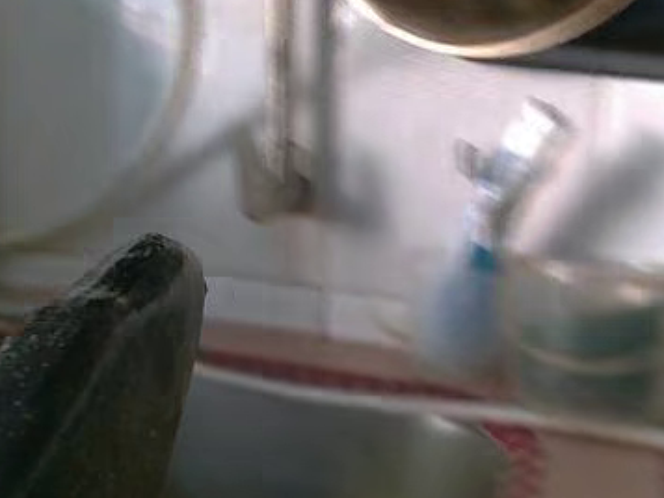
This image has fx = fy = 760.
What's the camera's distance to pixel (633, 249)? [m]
0.499

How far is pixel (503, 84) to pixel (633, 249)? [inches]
5.7

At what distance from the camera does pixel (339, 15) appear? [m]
0.533

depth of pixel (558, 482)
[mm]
378

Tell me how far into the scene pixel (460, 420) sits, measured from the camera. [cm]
45.5

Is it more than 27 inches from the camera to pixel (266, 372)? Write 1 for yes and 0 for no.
0

